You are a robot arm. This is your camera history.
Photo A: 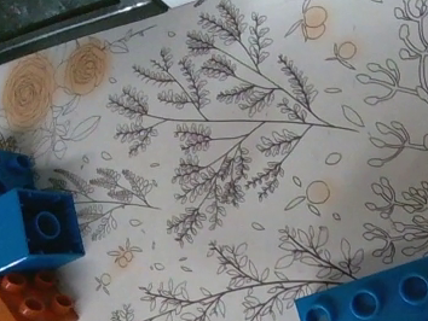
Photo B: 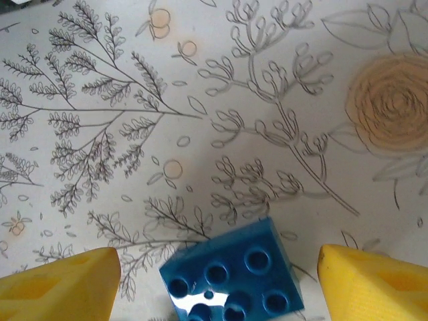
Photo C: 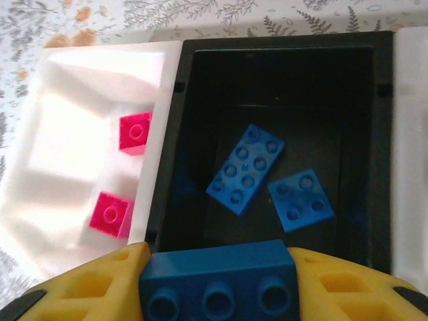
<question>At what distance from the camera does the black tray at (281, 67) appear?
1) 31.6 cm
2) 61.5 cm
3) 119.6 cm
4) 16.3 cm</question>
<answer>4</answer>
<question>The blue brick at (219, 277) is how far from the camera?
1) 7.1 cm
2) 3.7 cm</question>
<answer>1</answer>
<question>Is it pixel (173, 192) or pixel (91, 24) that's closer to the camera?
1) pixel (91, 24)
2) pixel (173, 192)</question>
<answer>2</answer>
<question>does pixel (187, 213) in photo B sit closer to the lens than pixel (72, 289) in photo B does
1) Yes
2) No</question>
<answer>2</answer>
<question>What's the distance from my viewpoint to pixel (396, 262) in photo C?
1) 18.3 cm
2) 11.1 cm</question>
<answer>2</answer>
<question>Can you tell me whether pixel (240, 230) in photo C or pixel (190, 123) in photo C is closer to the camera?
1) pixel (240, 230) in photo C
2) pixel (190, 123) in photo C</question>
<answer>2</answer>
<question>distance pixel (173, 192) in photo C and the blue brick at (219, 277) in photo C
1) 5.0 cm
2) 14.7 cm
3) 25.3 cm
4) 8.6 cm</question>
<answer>4</answer>
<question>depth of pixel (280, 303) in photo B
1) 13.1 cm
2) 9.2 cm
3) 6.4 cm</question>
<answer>2</answer>
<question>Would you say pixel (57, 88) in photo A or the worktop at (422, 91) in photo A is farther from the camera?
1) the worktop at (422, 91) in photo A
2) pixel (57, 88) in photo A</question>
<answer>2</answer>
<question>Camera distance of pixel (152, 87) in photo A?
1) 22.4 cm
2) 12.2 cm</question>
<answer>1</answer>
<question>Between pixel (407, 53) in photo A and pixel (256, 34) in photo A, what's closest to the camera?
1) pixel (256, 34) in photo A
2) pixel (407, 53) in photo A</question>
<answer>2</answer>
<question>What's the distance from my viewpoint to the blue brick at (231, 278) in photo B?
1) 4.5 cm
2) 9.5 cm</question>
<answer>2</answer>
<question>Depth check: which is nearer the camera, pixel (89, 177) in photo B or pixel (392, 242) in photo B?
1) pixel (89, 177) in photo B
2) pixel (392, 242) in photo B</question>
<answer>2</answer>
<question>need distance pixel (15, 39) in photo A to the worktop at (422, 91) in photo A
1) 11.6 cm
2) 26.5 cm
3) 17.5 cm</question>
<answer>3</answer>
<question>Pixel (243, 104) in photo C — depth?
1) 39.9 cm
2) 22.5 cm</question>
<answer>2</answer>
